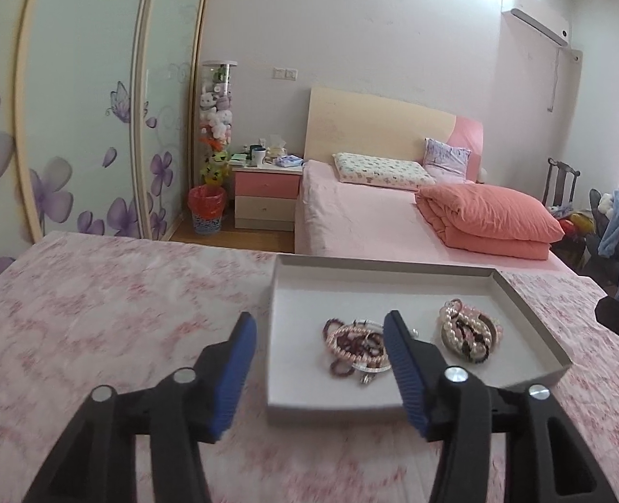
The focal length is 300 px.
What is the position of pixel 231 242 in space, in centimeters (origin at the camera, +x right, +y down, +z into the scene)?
(-51.8, -6.1, 191.9)

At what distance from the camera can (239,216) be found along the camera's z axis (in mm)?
2041

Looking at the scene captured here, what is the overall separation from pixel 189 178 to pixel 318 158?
1024 millimetres

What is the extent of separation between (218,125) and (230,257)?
177.3 cm

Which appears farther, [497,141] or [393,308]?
[497,141]

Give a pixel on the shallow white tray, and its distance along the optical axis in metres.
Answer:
[303, 407], 0.184 metres

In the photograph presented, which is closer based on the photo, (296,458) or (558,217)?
(296,458)

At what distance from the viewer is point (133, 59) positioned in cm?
101.7

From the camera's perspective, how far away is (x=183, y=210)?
2.109 metres

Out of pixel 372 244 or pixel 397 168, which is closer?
pixel 372 244

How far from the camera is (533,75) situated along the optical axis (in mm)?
1833

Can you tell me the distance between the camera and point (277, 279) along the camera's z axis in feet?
1.178

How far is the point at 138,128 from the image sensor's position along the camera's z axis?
121.8 centimetres

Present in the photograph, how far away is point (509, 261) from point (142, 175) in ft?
6.174

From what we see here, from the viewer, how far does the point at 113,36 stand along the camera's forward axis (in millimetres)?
793

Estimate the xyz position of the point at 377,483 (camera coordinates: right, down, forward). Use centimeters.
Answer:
(4.7, 16.8, 16.1)

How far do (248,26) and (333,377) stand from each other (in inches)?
91.56

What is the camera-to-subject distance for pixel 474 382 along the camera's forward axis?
67mm
